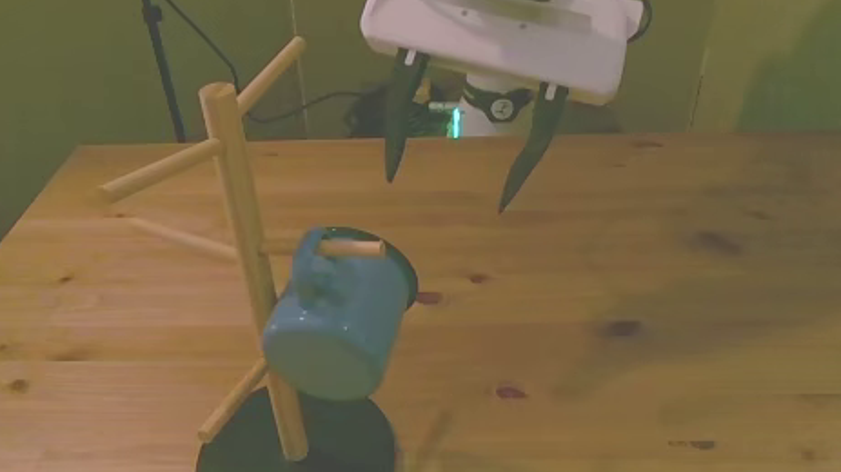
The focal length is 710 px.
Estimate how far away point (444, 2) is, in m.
0.53
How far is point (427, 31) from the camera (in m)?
0.53
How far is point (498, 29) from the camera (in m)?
0.52
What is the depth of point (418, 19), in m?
0.54
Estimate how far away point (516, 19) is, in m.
0.52
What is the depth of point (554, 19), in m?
0.52
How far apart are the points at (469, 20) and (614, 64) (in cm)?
10.9
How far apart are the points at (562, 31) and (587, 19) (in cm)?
2.1
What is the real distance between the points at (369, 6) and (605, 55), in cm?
17.9
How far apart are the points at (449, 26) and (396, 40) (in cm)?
4.3
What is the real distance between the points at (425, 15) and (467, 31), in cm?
3.5
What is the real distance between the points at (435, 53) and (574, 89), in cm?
11.2
